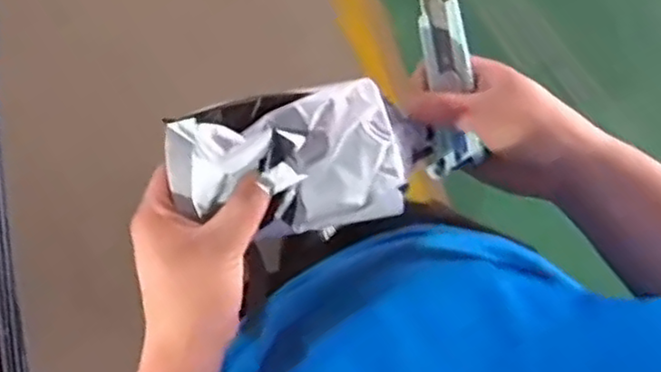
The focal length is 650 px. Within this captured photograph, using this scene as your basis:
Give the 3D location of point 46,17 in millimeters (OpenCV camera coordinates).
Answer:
(-724, -426, 1545)

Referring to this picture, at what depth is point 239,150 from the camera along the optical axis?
0.387 meters

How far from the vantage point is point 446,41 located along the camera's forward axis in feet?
1.590

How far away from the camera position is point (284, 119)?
0.417 metres

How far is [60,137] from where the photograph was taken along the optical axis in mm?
1679

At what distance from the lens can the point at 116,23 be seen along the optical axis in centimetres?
161.1

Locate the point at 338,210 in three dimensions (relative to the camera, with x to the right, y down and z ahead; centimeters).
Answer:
(0.3, 1.5, 42.7)

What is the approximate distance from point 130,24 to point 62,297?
0.755 m

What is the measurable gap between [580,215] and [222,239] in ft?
0.844

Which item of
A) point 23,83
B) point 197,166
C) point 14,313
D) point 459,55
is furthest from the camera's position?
point 23,83

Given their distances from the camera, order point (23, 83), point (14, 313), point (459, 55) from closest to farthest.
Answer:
point (459, 55)
point (14, 313)
point (23, 83)

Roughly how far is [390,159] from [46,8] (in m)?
1.412

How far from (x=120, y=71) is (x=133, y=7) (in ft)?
0.569

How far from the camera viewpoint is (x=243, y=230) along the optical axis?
40.8 cm

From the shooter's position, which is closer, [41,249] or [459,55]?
[459,55]

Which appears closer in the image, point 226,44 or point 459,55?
point 459,55

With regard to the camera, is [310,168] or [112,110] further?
[112,110]

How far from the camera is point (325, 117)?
425 mm

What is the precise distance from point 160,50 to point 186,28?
8.9cm

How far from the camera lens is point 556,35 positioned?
1.923 m

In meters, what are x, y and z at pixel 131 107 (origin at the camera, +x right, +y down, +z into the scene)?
(-0.536, -0.208, 1.687)

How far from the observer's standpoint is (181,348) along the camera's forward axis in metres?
0.403

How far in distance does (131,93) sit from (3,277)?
2.378 feet
